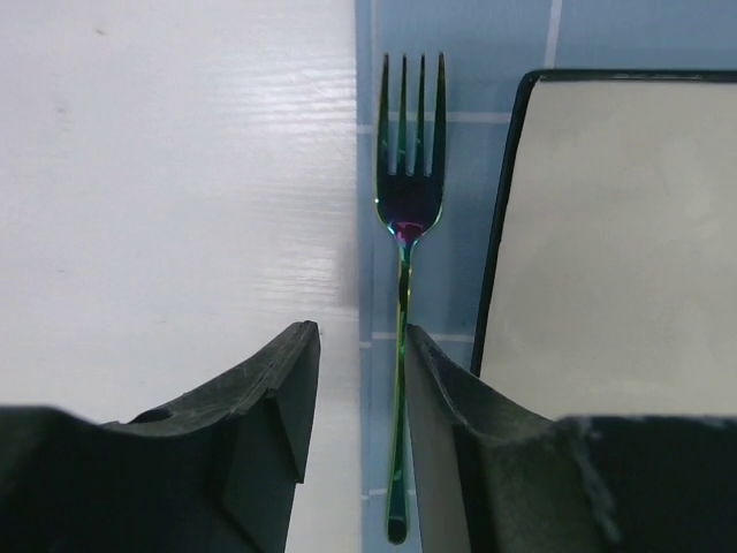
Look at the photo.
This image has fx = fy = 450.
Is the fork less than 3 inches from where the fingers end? yes
